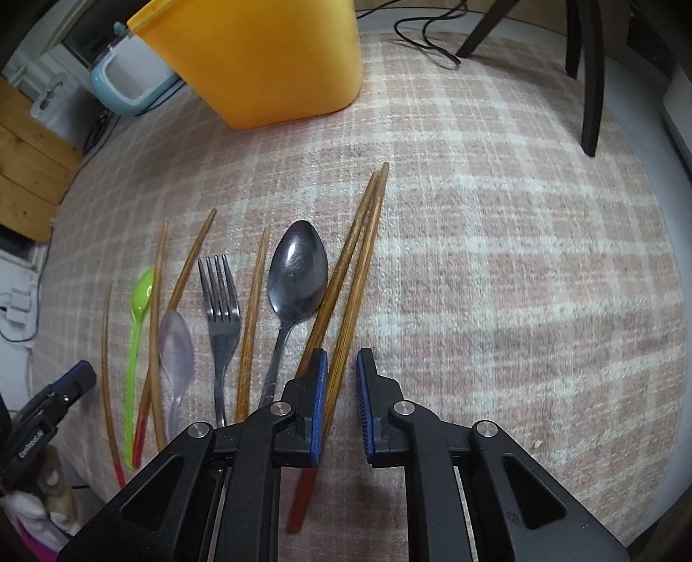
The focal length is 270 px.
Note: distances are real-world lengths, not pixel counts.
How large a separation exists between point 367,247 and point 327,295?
0.032 meters

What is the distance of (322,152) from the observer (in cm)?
16.5

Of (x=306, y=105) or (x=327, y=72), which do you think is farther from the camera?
(x=306, y=105)

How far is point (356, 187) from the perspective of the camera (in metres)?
0.153

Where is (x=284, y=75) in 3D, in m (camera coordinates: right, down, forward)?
(-0.039, -0.133, 0.134)

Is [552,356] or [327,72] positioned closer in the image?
[552,356]

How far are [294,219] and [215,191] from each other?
0.078 m

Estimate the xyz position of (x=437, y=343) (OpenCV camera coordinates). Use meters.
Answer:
(0.044, 0.030, 0.121)

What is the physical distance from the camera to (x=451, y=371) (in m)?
0.117

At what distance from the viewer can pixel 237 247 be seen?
0.523 ft

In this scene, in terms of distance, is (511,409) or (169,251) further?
(169,251)

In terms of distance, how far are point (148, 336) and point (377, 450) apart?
0.184m

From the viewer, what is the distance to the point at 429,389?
0.116m

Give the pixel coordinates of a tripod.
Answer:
(588, 83)

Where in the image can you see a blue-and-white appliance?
(128, 79)

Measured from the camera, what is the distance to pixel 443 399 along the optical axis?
11.4 centimetres

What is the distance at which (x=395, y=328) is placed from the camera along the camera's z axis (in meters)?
0.128

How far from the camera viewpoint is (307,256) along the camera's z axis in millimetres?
133

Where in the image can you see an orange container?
(269, 56)

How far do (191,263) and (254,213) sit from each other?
57 millimetres
